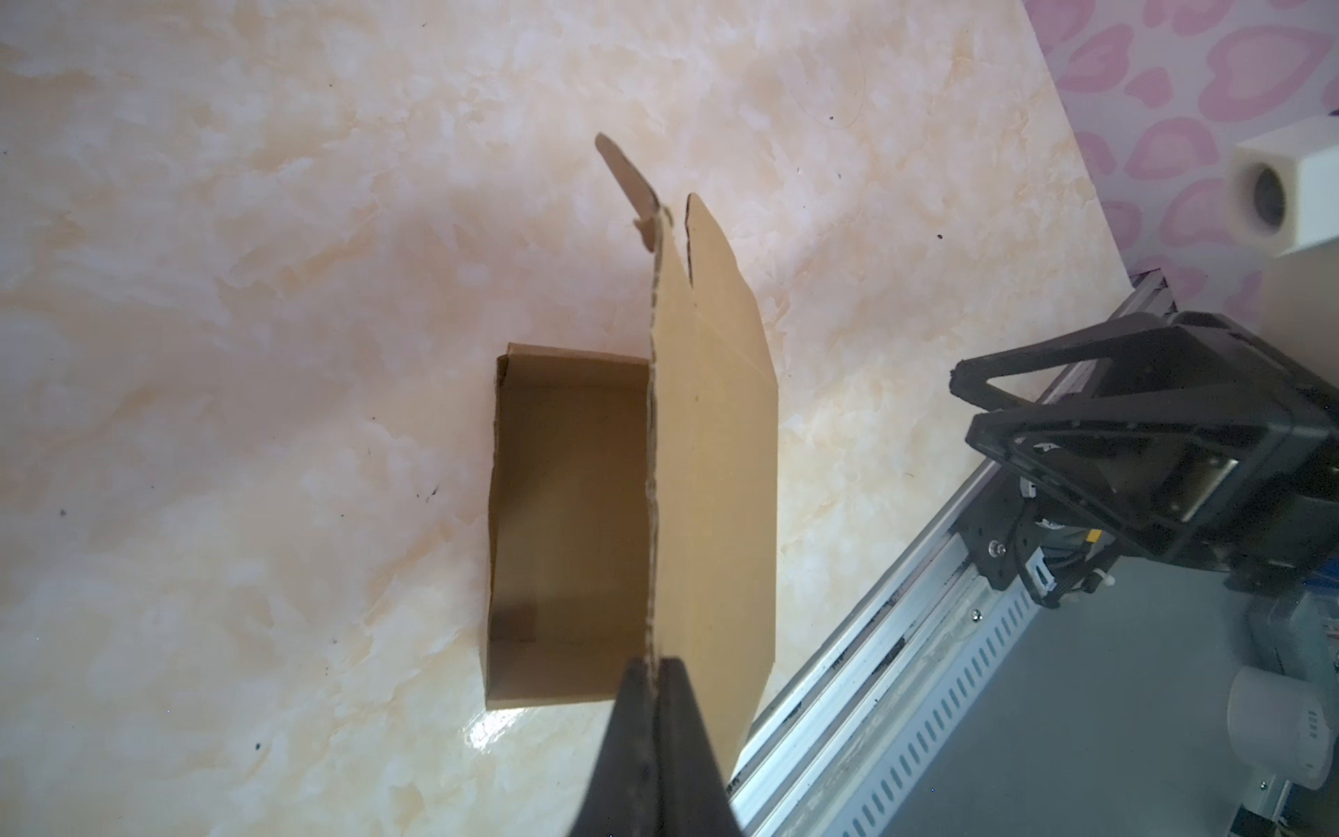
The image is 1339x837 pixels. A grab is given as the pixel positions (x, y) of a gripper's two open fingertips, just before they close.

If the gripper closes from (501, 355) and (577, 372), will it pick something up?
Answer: No

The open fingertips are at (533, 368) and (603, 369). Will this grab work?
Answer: No

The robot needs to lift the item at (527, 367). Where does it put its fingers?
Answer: [[554, 400], [554, 334]]

